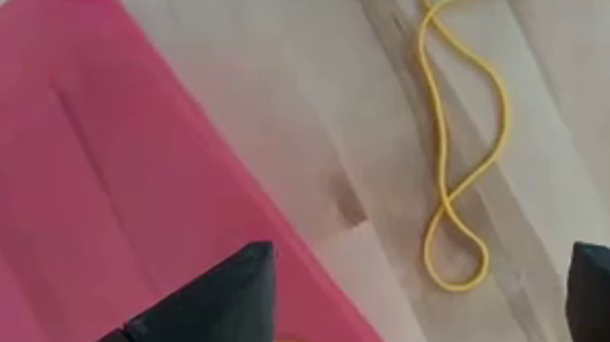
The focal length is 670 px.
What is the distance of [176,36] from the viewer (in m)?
0.267

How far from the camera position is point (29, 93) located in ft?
0.877

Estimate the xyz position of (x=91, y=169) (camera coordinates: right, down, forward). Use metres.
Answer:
(-0.081, 0.000, 0.267)

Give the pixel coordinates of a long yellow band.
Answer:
(456, 137)

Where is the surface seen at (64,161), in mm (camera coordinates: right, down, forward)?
(-91, -4, 267)

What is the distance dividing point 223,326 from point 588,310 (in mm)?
54

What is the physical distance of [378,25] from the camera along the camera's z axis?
26.5 cm

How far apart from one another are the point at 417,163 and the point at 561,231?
0.065 m

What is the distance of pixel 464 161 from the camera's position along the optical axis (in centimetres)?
26.5

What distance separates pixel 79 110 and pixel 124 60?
0.026 metres

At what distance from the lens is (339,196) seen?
0.872ft

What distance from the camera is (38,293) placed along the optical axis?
267 mm

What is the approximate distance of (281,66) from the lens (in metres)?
0.266

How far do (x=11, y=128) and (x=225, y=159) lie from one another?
3.23 inches

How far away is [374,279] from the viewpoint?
265mm
